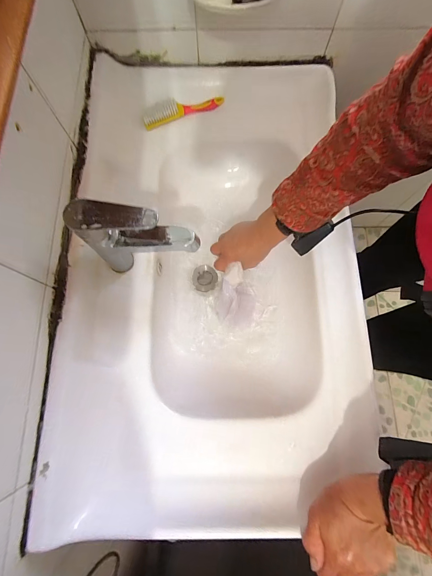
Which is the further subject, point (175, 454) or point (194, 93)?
point (194, 93)

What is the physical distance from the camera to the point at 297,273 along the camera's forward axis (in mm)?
583

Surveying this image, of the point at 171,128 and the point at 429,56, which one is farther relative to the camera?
the point at 171,128

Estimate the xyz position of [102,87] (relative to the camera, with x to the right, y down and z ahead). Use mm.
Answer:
(-214, -378, 526)

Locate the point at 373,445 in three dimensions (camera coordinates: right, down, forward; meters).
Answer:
(0.227, 0.227, 0.401)

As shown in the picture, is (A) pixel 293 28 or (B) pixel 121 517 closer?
(B) pixel 121 517

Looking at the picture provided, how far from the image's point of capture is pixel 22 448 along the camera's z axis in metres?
0.34

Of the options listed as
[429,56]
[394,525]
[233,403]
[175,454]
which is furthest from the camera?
[233,403]

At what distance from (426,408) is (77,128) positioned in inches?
53.46

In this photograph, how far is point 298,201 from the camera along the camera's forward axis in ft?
1.28

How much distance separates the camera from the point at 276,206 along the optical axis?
41.8cm

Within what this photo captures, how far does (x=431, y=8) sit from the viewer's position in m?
0.49

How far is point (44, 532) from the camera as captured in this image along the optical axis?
33.6 centimetres

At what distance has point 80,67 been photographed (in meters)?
0.49

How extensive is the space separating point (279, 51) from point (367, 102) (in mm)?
384

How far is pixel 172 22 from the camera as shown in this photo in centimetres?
49.6

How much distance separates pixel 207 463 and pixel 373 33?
2.647 ft

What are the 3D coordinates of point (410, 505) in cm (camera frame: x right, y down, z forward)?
(19.6, 21.9, 28.0)

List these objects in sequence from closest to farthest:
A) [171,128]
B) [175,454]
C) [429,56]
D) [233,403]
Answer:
[429,56] → [175,454] → [233,403] → [171,128]

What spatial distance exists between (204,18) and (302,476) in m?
0.77

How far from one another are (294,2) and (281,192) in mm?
340

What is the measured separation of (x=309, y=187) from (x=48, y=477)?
0.50m

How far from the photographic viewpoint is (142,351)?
0.49 meters
